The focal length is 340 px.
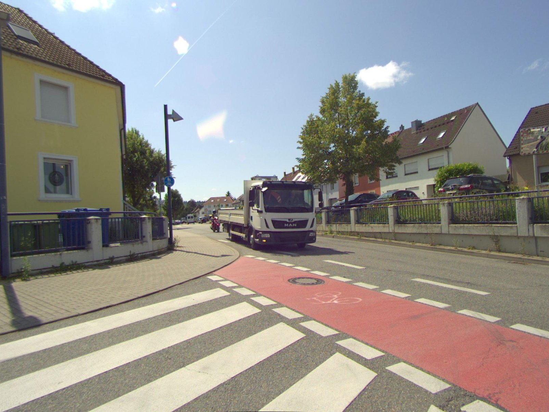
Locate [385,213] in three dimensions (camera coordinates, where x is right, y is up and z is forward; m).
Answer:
(5.14, -0.32, 15.87)

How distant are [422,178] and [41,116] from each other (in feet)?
125

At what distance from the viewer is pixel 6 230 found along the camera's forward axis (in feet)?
24.4

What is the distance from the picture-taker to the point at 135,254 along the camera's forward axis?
10.5m

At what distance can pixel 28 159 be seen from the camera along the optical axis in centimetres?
1271

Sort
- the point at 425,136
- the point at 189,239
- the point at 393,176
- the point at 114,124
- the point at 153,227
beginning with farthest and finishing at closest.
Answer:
the point at 393,176 > the point at 425,136 > the point at 114,124 > the point at 189,239 > the point at 153,227

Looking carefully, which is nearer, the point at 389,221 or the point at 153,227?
the point at 153,227

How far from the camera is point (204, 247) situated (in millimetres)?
13105

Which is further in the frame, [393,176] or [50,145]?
[393,176]

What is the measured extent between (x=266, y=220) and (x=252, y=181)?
167cm

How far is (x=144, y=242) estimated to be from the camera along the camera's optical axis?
1102 centimetres

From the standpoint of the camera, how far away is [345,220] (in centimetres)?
1861

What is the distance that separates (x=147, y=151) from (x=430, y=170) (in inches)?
1367

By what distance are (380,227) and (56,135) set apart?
567 inches

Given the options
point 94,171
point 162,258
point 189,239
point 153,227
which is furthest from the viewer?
point 189,239

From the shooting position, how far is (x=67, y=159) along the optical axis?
46.1 feet

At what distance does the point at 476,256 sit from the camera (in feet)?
35.2

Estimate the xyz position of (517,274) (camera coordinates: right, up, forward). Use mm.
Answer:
(5543, -1505, 7861)

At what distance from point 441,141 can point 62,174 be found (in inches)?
1423

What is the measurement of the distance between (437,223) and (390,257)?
417 cm

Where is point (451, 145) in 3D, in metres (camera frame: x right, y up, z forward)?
(19.02, 6.28, 36.87)

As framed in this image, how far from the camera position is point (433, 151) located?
127ft

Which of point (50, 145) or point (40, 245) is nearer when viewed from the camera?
point (40, 245)
